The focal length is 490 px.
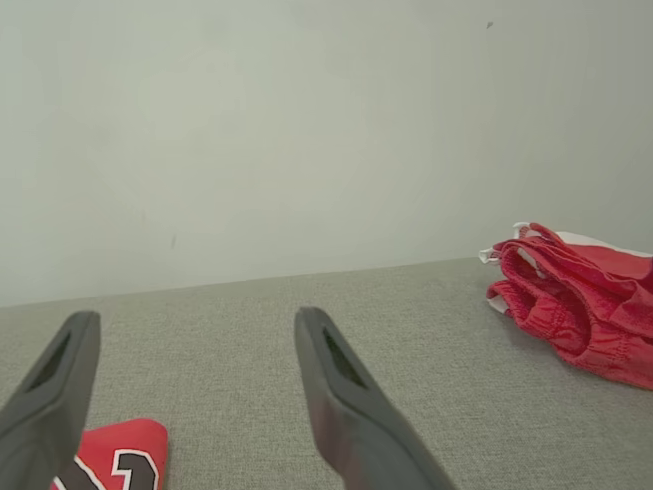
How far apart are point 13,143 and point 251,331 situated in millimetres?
426

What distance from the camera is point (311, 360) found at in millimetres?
97

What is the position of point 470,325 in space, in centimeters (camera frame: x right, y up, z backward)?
(10.1, -5.9, -38.5)

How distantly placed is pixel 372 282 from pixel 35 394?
0.411 meters

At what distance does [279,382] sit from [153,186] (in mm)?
376

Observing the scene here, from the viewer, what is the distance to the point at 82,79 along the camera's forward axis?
54.3cm

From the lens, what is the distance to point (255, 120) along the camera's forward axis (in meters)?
0.586

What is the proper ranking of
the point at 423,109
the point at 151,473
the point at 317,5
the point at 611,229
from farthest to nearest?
the point at 611,229 > the point at 423,109 > the point at 317,5 > the point at 151,473

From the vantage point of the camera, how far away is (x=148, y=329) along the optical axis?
1.270ft

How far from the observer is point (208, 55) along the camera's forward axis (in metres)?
0.555

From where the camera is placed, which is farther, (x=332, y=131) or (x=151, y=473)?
(x=332, y=131)

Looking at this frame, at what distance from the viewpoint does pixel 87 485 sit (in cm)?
20.6

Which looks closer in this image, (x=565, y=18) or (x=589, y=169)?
(x=565, y=18)

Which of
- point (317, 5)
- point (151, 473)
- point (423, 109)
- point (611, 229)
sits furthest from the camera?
point (611, 229)

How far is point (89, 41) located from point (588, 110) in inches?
22.42

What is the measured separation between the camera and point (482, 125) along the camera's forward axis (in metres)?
0.621

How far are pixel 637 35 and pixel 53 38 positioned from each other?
64.1cm

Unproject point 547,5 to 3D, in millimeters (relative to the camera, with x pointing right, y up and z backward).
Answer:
(227, 251, -586)

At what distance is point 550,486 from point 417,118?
0.442 m

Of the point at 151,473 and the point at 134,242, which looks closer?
the point at 151,473

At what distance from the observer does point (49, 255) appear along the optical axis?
0.612 m

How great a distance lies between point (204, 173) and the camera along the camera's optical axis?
0.600 metres

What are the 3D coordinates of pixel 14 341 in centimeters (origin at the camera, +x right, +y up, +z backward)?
(-26.4, -8.2, -37.3)
